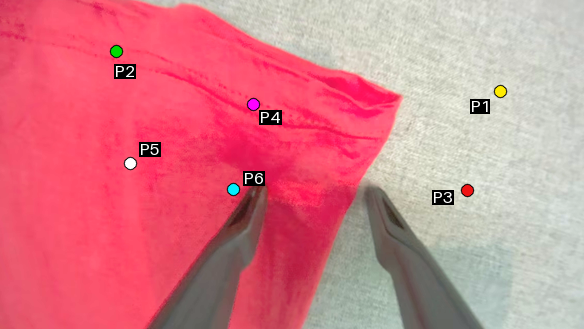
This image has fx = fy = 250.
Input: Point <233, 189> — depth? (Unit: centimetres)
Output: 11.1 centimetres.
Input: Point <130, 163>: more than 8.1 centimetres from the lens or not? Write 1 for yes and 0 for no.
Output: 1
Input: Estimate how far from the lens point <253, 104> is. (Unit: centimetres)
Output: 10.2 centimetres.
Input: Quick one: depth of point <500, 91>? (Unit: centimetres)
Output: 10.2 centimetres.
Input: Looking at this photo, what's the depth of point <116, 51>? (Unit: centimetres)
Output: 10.1 centimetres.
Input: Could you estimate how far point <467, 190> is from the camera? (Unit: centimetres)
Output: 10.5 centimetres.
